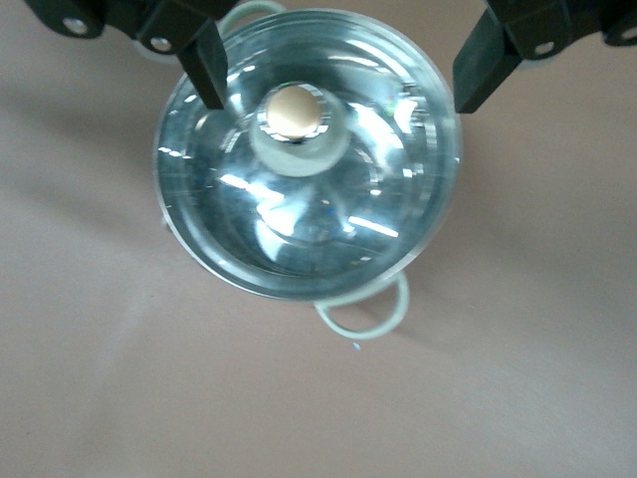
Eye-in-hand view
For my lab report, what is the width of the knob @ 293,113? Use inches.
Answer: 1.4
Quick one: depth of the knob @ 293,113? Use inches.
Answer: 9.3
